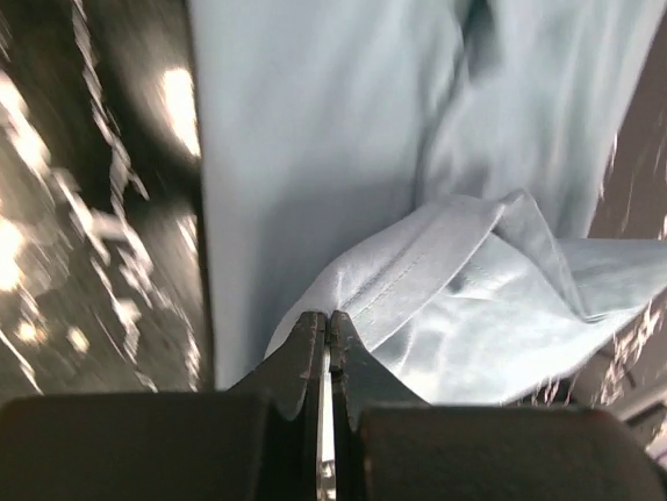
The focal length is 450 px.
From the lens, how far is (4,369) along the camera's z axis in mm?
170

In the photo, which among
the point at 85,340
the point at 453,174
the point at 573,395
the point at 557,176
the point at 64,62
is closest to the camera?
the point at 64,62

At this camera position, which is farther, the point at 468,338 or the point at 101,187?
the point at 468,338

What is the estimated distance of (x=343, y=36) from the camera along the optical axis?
178mm

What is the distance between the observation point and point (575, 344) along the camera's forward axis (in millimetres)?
252

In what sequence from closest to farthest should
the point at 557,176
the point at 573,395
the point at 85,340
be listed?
1. the point at 85,340
2. the point at 557,176
3. the point at 573,395

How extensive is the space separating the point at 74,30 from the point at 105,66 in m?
0.012

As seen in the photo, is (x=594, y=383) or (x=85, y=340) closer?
(x=85, y=340)

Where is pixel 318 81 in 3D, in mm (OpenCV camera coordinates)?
(-6, -67, 180)

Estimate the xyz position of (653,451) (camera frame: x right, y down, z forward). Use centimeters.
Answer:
(43.9, 27.6, 60.6)

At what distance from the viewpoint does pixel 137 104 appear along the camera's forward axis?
155 millimetres

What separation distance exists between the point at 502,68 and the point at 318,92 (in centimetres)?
9.7

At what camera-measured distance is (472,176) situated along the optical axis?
23.5 cm

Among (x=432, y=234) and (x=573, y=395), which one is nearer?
(x=432, y=234)

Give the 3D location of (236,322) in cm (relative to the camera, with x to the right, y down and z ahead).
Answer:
(-4.5, 3.3, 20.9)

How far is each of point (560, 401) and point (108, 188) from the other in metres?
0.413

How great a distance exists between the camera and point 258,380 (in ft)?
0.280

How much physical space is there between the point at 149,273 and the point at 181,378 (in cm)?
5.7

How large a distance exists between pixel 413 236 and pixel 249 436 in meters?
0.154

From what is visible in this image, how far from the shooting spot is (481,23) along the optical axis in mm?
204

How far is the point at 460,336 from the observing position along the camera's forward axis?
236 mm

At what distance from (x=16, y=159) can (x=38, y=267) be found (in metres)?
0.039

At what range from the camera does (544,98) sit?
0.786 feet
